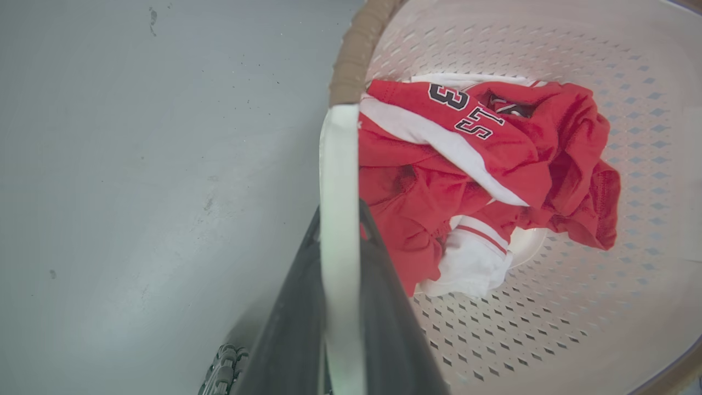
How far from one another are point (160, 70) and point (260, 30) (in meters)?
0.166

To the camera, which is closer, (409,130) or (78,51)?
(409,130)

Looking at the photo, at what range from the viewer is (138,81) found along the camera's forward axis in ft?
1.302

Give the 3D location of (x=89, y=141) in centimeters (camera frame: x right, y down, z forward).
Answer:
(-38.8, -7.1, 38.6)

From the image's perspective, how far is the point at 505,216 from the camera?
0.778ft

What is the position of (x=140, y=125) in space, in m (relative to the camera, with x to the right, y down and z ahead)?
(-0.317, -0.097, 0.400)

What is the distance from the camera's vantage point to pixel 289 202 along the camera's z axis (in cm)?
43.3

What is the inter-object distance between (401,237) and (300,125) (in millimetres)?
305

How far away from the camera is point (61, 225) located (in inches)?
14.81

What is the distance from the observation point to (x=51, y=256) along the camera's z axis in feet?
1.224

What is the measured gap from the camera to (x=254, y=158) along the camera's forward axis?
43.5 centimetres

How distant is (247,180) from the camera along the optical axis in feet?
1.421

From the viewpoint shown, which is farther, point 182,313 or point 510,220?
point 182,313

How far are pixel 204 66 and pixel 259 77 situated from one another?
85 millimetres

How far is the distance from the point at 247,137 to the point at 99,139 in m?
0.215

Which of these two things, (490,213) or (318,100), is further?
(318,100)

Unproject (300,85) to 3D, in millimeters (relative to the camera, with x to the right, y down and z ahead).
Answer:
(-80, -172, 443)

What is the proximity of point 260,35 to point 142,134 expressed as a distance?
0.784 ft

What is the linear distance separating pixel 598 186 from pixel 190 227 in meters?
0.514

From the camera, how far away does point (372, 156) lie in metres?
0.204

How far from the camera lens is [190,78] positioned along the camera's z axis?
1.358ft
